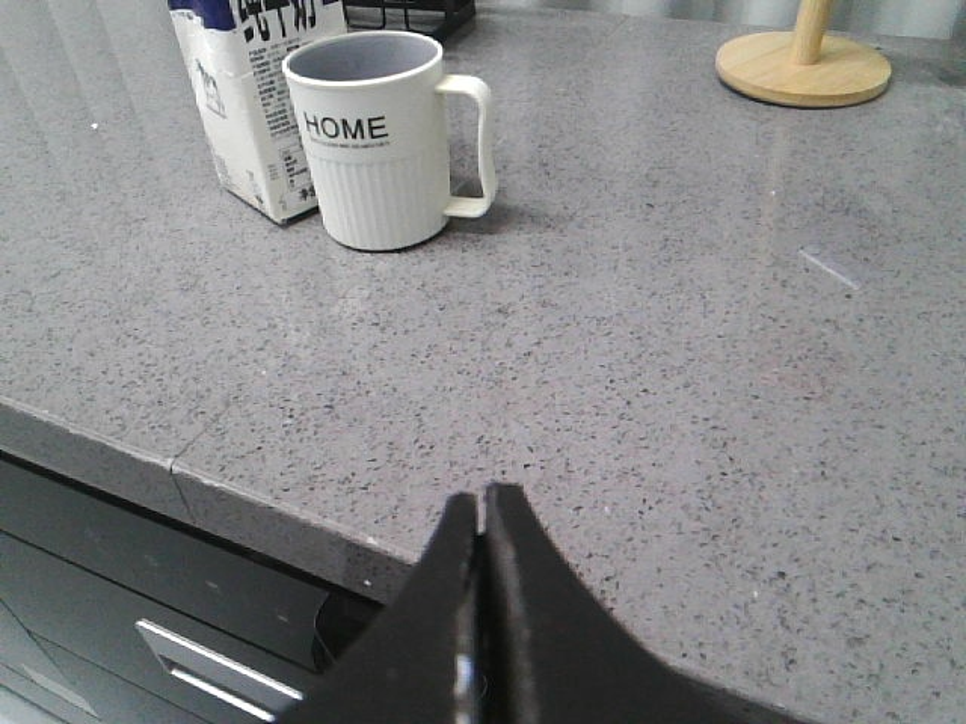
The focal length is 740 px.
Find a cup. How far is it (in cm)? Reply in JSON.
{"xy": [367, 91], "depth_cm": 35.4}
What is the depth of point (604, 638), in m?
0.07
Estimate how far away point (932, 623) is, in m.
0.24
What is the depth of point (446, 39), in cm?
68.8
